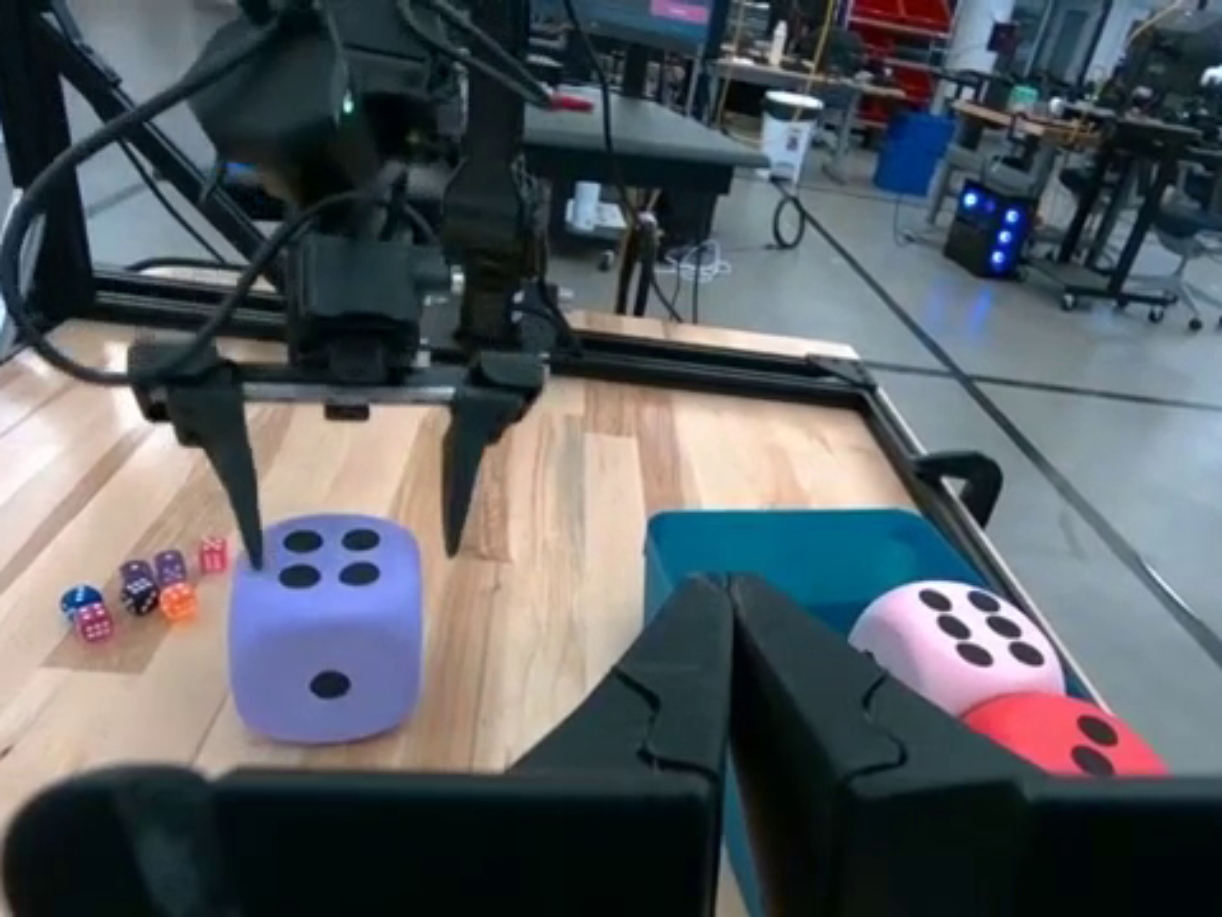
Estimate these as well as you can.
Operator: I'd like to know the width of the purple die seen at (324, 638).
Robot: 3.1 inches
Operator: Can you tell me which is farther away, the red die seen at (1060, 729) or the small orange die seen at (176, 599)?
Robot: the small orange die
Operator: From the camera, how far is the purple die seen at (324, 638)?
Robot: 13.4 inches
